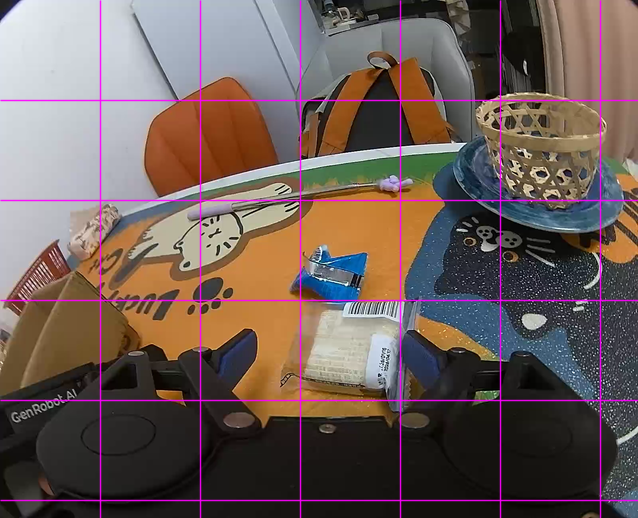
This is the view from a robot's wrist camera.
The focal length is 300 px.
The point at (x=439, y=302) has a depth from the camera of 0.189 m.
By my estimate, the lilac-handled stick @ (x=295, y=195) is 0.335 m from the camera.
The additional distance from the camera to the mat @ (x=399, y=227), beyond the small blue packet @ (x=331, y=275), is 0.048 m.
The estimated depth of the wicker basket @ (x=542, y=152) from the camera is 0.150 m.
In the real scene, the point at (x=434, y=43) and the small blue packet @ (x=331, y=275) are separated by 0.618 m, point to point.
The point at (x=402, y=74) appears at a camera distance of 0.515 m.
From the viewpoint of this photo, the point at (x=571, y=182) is 0.157 m away.
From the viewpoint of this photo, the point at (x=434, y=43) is 0.493 m away.
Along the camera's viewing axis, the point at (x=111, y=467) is 0.033 m out.
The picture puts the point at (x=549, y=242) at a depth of 0.185 m.
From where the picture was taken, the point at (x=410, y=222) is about 0.252 m away.
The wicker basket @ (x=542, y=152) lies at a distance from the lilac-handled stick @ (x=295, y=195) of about 0.258 m.
